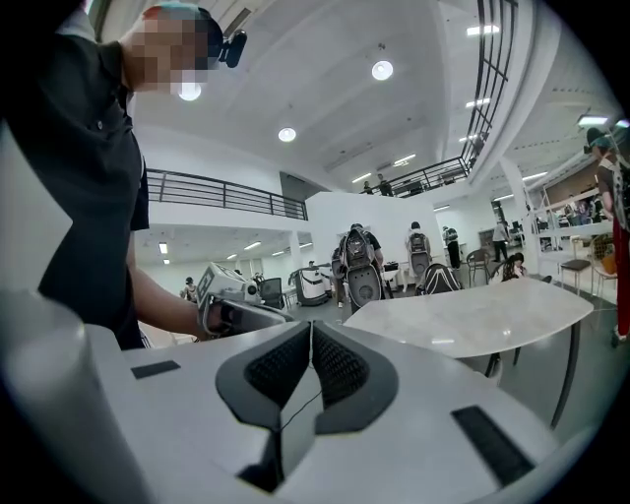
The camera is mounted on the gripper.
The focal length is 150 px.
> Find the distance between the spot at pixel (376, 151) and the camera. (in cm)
623.8 cm.
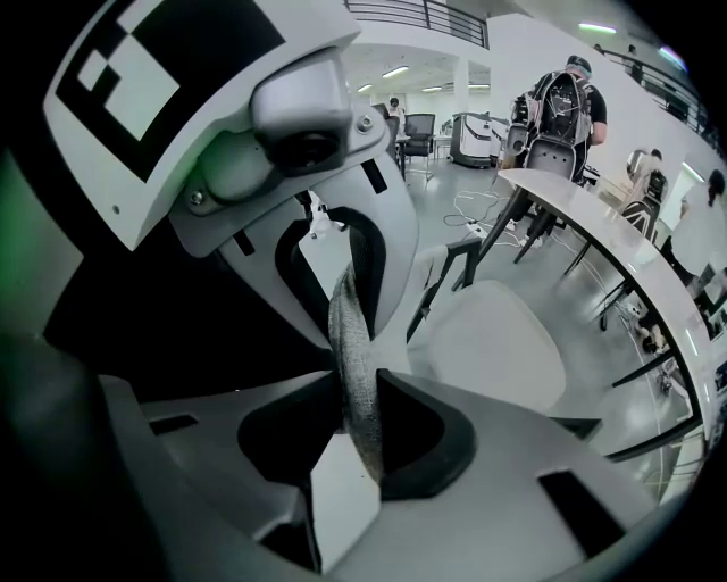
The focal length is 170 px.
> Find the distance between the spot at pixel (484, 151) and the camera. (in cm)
244.3 cm.
